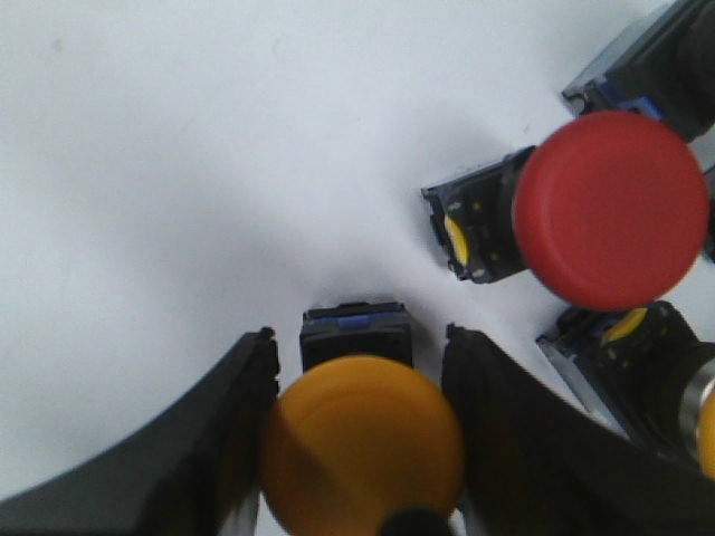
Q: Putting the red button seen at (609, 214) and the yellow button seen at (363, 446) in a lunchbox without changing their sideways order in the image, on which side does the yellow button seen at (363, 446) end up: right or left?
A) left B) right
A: A
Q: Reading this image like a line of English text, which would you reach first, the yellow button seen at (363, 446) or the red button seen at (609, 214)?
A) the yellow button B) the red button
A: A
